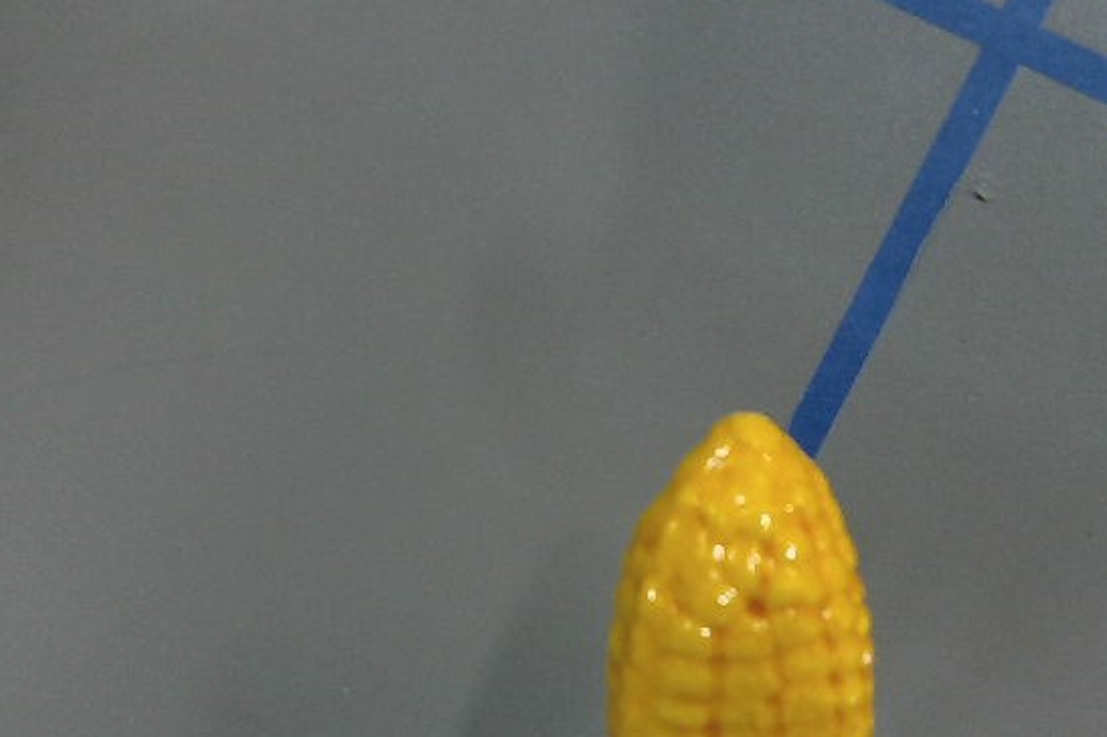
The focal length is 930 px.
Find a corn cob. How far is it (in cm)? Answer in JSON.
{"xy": [739, 675], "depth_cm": 12.7}
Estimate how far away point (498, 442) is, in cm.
25.0
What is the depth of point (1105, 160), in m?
0.231
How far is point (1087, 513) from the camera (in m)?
0.237
